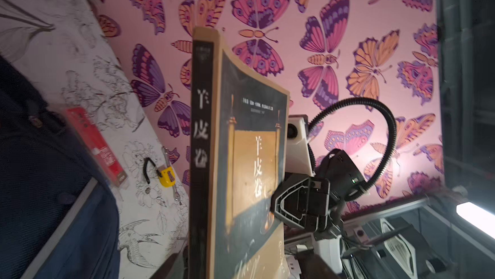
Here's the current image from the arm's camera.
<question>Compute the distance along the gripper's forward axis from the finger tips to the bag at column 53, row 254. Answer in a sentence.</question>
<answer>Along the gripper's pointing direction, the bag lies ahead of the fingertips by 83mm.</answer>
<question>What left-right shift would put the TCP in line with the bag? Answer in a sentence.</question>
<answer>The side offset from the fingertips to the bag works out to 210mm to the left.</answer>
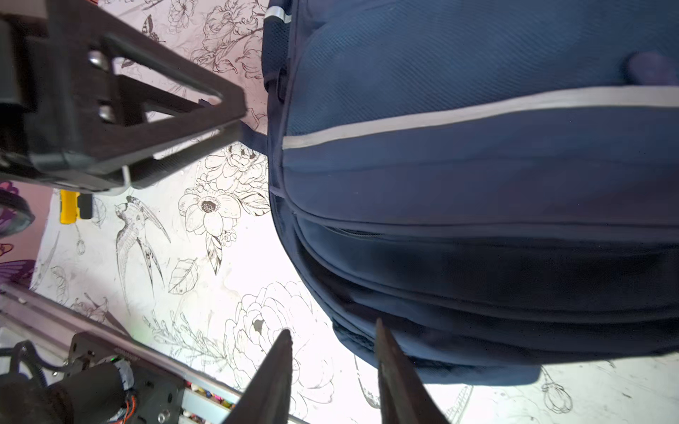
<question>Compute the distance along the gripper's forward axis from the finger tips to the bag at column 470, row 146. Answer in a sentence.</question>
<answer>Along the gripper's pointing direction, the bag lies ahead of the fingertips by 63mm.</answer>
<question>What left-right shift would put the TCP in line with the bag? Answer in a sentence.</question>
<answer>The side offset from the fingertips to the bag works out to 74mm to the right.</answer>
